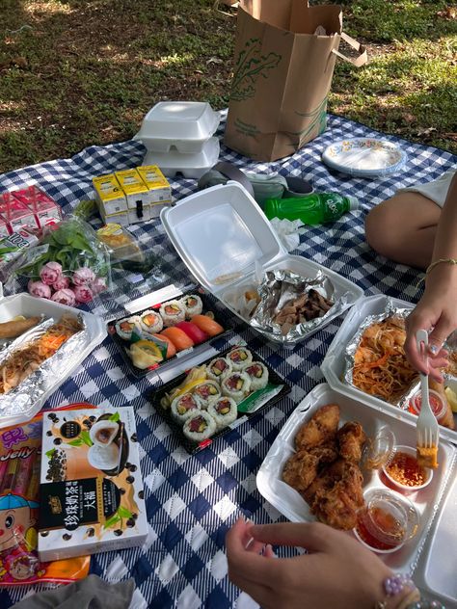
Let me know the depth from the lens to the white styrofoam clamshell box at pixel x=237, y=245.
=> It's about 1165 millimeters away.
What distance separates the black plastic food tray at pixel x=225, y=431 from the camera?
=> The depth is 906 millimeters.
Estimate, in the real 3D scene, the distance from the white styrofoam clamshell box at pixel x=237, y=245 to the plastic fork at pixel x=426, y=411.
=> It comes to 462 millimeters.
